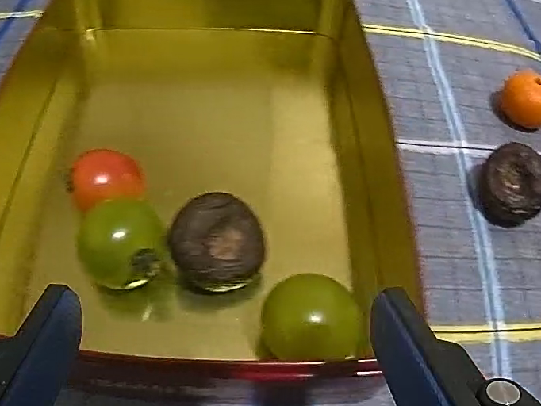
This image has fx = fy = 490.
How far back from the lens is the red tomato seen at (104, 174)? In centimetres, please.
It's about 21 centimetres away.
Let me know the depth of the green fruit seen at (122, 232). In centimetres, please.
Depth: 18 centimetres.
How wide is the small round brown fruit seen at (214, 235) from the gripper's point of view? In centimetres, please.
4 centimetres wide.
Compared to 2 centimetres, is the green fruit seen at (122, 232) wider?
Yes
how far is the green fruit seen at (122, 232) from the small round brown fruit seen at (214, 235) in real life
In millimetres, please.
I get 36 millimetres.
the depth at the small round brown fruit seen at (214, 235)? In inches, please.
Around 7 inches.
